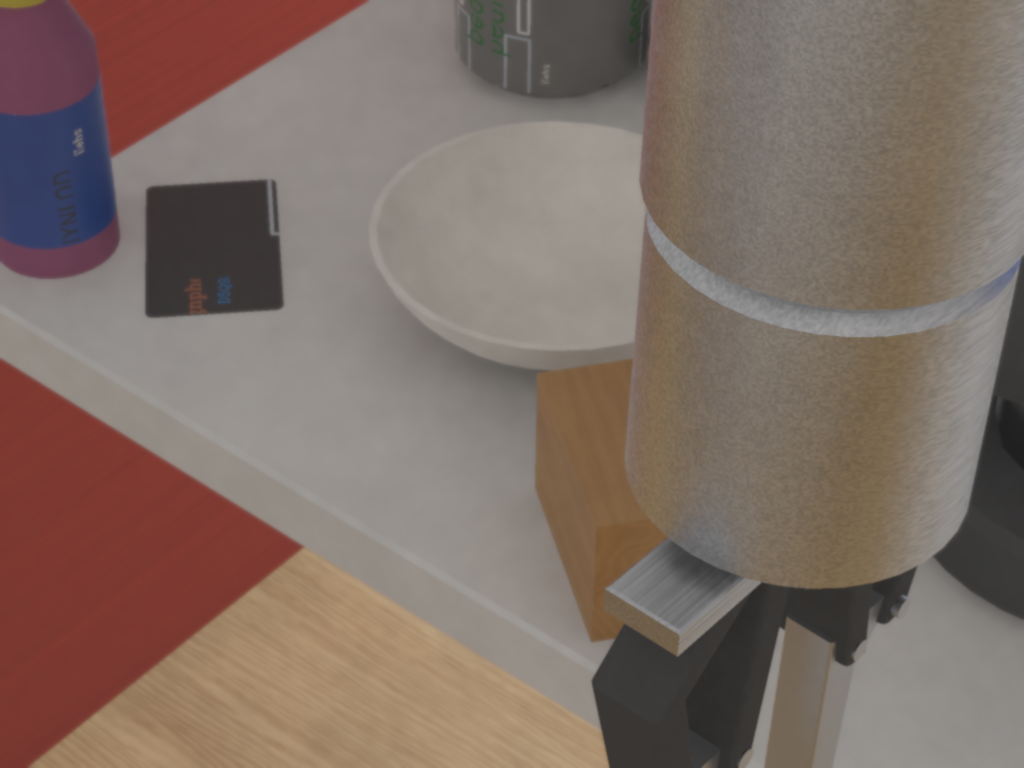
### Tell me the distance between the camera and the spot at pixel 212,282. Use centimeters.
About 91.9 centimetres

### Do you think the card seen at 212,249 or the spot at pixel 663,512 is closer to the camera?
The spot at pixel 663,512

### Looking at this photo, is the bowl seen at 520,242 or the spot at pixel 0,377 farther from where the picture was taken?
The spot at pixel 0,377

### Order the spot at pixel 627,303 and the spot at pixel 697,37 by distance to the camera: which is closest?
The spot at pixel 697,37

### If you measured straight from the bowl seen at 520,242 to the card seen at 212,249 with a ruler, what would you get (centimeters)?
About 12.4 centimetres

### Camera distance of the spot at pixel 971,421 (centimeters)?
About 36.9 centimetres

